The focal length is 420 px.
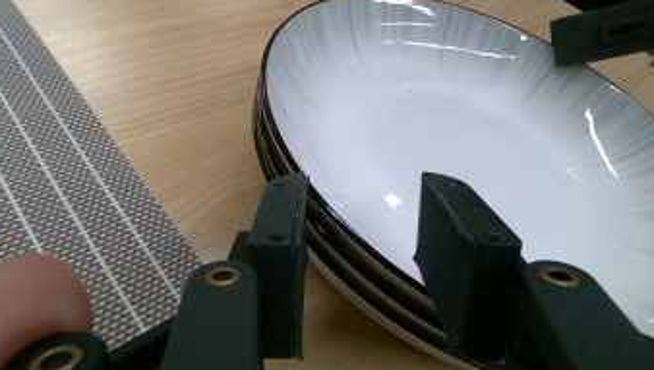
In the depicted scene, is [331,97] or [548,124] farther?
[548,124]

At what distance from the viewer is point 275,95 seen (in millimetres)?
139

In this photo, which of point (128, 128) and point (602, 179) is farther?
point (602, 179)

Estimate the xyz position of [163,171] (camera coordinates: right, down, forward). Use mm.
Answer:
(-62, -5, 159)

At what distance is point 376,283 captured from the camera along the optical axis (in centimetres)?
9.2

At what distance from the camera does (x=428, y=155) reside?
18.4cm

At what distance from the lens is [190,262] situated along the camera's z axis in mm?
137

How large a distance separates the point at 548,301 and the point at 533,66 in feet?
0.61

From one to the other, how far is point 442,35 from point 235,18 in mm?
119

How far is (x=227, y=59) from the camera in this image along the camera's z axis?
218 millimetres

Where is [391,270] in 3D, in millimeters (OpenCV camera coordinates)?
(14, 18, 90)

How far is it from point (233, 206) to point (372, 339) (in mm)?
69

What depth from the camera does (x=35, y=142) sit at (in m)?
0.15

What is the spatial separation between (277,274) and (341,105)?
11.9 cm

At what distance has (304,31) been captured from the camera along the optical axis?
168 mm

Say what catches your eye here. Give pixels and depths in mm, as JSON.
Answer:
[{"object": "plate", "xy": [498, 157], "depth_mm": 196}]

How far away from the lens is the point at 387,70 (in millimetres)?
203

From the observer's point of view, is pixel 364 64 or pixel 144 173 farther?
pixel 364 64
